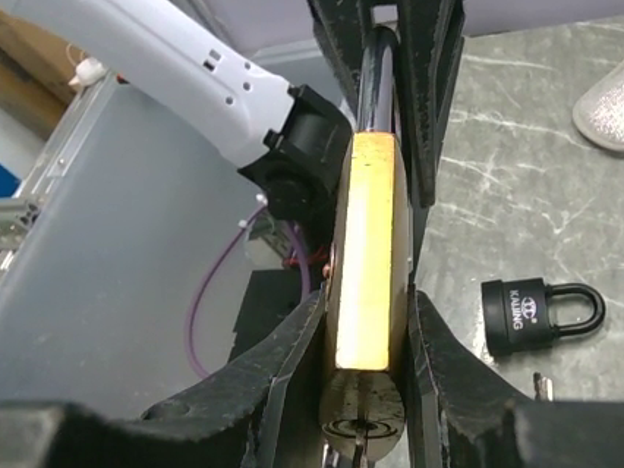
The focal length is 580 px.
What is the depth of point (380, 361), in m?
0.09
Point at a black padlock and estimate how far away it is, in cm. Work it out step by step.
Position in the image: (516, 307)
Edge pixels: (484, 318), (604, 314)
Apparent span = sqrt((604 - 484)^2 + (318 - 314)^2) = 120 px
Actual span: about 8.6 cm
Distance = focal length * actual span / apparent span = 580 * 8.6 / 120 = 41.6 cm
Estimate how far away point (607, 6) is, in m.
0.61
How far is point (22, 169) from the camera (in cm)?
214.9
